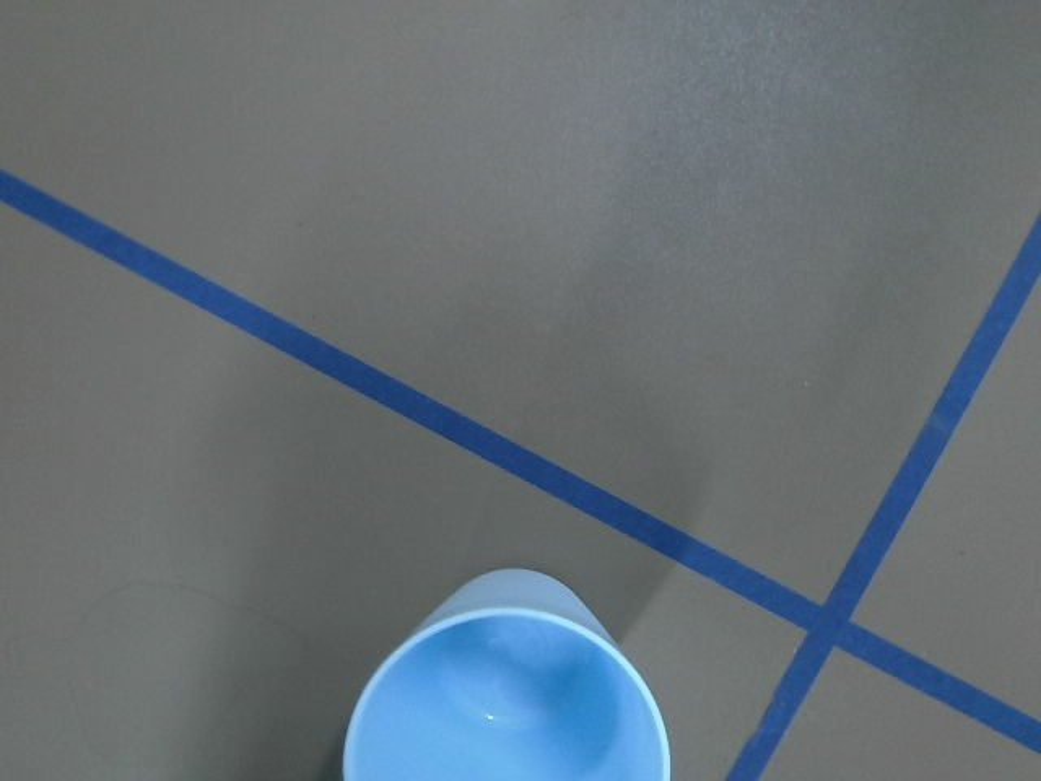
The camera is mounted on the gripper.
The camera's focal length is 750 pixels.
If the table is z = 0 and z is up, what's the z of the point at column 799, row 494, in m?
0.000 m.
